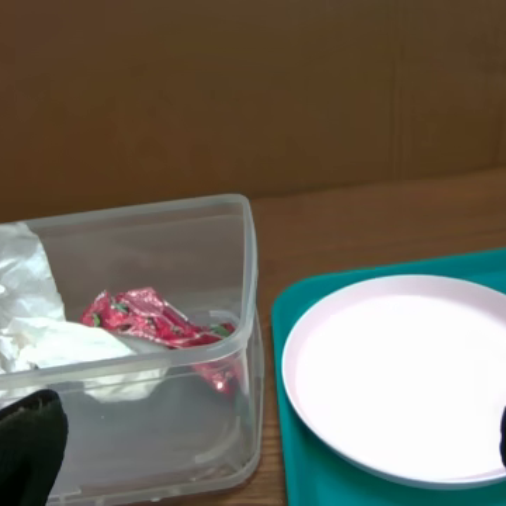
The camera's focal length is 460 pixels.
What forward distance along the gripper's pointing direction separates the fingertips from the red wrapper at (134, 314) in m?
0.220

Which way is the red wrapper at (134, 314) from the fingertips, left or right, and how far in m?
0.115 left

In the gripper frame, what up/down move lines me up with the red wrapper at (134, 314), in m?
0.121 down

